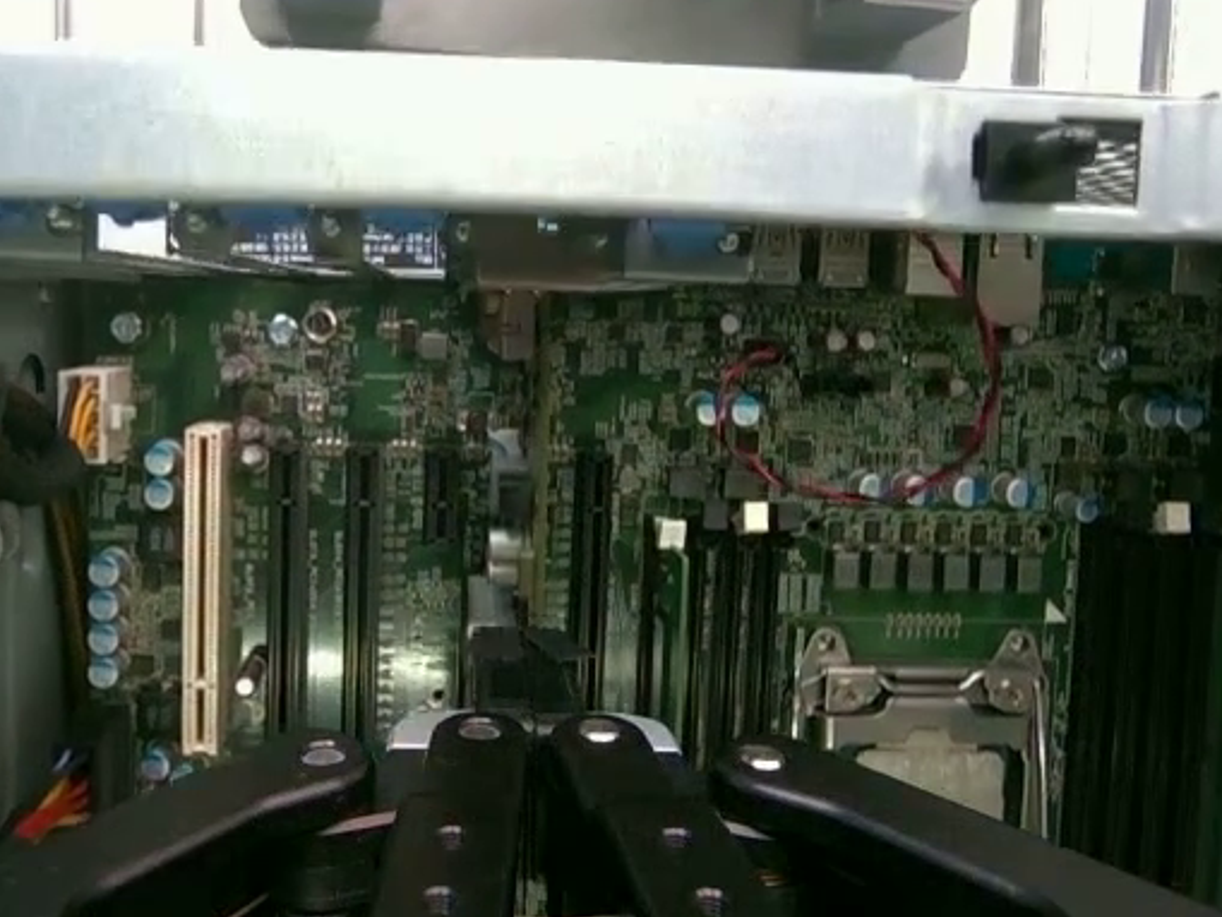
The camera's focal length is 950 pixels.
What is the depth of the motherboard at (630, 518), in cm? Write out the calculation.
Real span ≈ 27.7 cm
Opposite edges: (88, 492), (1086, 540)
Span in pixels = √((1086 - 88)² + (540 - 492)²) = 999 px
Distance from the camera = focal length × real span / span in pixels = 950 × 27.7 / 999 = 26.3 cm
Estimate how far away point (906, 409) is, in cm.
26.0
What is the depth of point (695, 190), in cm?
10.4
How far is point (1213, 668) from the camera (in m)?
0.266
